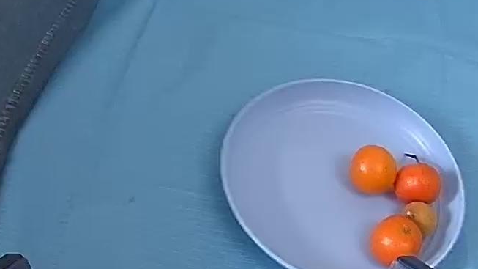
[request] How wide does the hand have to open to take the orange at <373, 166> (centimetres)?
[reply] 3.7 cm
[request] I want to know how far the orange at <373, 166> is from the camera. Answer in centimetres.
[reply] 40.2 cm
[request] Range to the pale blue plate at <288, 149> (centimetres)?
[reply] 43.7 cm
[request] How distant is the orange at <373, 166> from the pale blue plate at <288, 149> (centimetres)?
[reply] 7.2 cm
